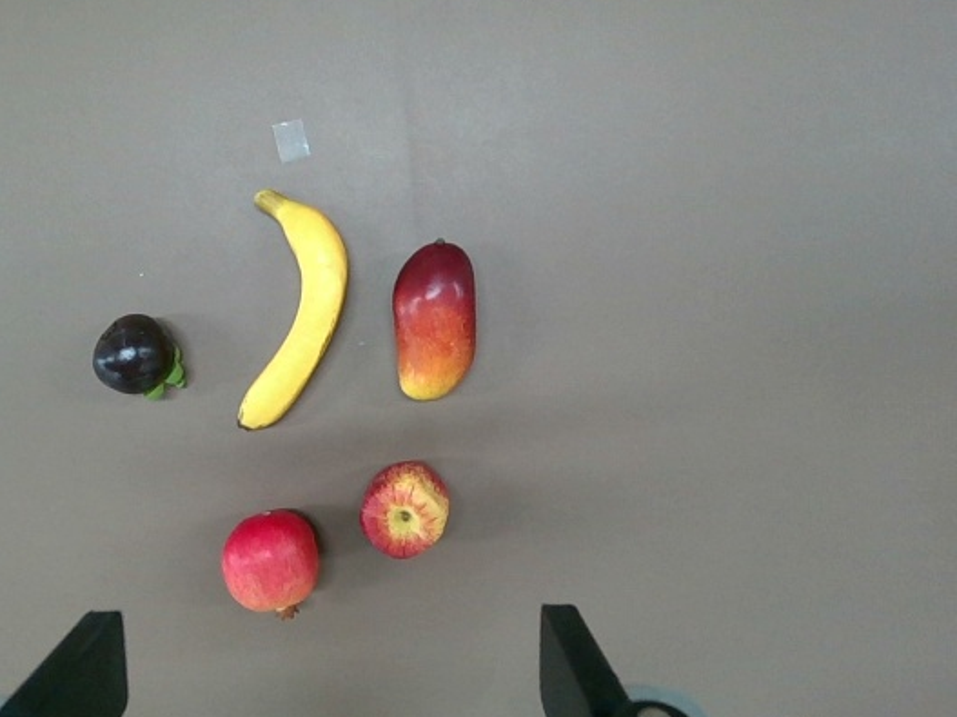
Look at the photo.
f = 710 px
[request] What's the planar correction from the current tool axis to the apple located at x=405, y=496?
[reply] right by 0.028 m and down by 0.075 m
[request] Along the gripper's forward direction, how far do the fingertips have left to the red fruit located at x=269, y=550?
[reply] about 0.367 m
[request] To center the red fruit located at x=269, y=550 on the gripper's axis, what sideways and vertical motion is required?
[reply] left by 0.076 m and down by 0.119 m
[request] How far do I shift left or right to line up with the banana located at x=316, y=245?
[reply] left by 0.039 m
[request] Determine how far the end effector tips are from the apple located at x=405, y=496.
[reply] about 0.376 m
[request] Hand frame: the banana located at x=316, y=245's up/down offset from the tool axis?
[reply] up by 0.114 m
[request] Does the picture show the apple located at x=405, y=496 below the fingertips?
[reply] no
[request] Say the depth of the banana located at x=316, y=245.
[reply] about 0.535 m
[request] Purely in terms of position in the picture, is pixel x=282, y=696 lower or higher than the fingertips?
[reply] lower
